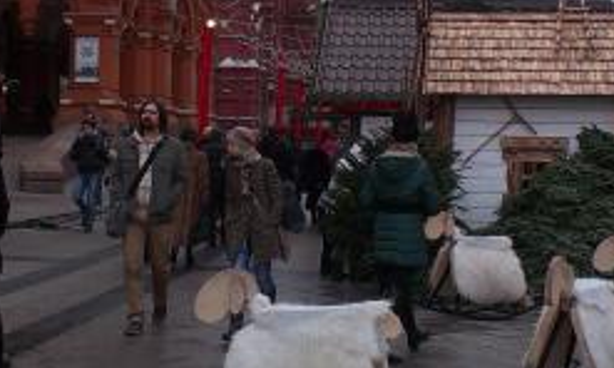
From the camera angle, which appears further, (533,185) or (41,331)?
(533,185)

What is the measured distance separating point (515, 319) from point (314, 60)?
31.8ft

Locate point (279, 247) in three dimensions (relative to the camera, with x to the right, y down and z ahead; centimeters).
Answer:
(-24, 55, 1052)

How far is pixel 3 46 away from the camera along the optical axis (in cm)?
2969

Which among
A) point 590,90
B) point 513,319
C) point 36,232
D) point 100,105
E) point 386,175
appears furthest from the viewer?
point 100,105

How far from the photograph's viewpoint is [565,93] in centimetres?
1422

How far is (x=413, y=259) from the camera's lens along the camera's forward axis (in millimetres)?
8444

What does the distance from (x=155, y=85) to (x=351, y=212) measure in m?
19.7

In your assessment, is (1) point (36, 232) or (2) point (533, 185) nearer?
(2) point (533, 185)

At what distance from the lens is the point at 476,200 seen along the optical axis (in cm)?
1497

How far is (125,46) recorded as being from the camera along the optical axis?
30478mm

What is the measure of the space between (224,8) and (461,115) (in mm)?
40720

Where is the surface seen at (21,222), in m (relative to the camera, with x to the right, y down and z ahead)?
(-4.65, 0.63, 19.37)

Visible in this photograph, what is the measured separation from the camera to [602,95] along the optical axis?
1423 centimetres

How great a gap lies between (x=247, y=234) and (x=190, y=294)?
6.23ft

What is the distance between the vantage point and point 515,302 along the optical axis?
34.8 ft

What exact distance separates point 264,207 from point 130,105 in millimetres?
19965

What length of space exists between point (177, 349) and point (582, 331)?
11.0 feet

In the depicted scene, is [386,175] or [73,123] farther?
[73,123]

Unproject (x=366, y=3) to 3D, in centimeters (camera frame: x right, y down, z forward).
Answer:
(100, -303, 2011)

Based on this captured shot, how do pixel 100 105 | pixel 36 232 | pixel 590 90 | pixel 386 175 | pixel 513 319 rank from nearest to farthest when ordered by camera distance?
pixel 386 175 → pixel 513 319 → pixel 590 90 → pixel 36 232 → pixel 100 105

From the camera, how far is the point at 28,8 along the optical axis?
2762cm

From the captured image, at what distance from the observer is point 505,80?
47.2ft
